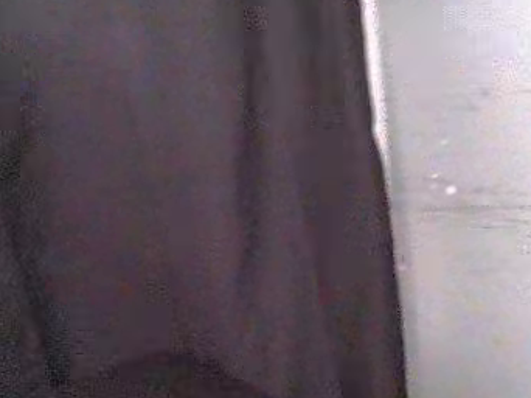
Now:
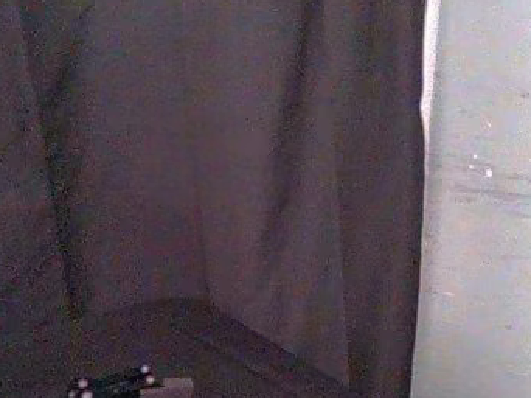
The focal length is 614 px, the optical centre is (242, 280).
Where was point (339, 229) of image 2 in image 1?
[312, 265]
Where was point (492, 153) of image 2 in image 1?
[450, 169]
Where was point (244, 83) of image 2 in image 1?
[195, 134]
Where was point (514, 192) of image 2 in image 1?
[477, 205]
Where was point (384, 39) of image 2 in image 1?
[327, 74]
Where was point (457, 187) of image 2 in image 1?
[422, 208]
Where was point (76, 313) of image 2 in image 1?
[56, 382]
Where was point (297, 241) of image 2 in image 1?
[272, 282]
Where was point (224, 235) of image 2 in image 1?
[197, 285]
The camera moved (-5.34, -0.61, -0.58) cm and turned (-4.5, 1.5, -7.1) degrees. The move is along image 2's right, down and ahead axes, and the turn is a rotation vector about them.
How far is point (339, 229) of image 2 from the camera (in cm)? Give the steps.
In image 1: (312, 265)
Lens distortion: small
Without the rotation = (312, 265) rotated by (4.5, -1.5, 7.1) degrees = (300, 225)
Shift in x = 300 - 339 = -39 px
Pixels from centre = 300 - 242 = 58 px
Depth = (focal length · move right - pixels from centre · move ahead) / shift = (614 · (-5.34) - 58 · (-0.58)) / (-39) = (-3278.76 - (-33.64)) / (-39) = -3245.12 / (-39) = 83.2 cm
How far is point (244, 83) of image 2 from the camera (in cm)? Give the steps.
In image 1: (195, 134)
Lens distortion: small
Without the rotation = (195, 134) rotated by (4.5, -1.5, 7.1) degrees = (199, 76)
Shift in x = 199 - 244 = -45 px
Pixels from centre = 199 - 242 = -43 px
Depth = (focal length · move right - pixels from centre · move ahead) / shift = (614 · (-5.34) - (-43) · (-0.58)) / (-45) = (-3278.76 - 24.94) / (-45) = -3303.7 / (-45) = 73.4 cm
